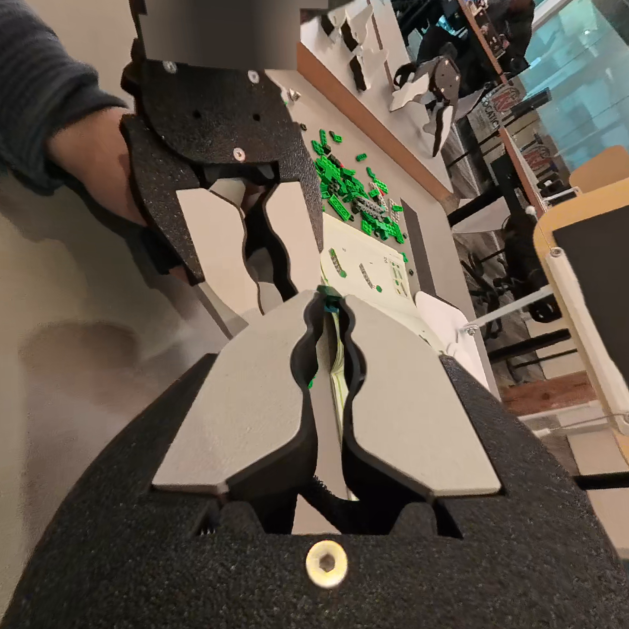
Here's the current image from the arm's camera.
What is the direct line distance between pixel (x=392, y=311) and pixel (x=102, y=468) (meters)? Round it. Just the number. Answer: 0.36
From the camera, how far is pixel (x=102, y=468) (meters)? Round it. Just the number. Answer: 0.07
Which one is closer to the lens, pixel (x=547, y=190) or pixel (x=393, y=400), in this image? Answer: pixel (x=393, y=400)
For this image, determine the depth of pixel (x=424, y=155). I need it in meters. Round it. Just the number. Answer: 0.68
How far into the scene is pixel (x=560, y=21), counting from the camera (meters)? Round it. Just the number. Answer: 4.30
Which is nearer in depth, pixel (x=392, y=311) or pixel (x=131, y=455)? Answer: pixel (x=131, y=455)
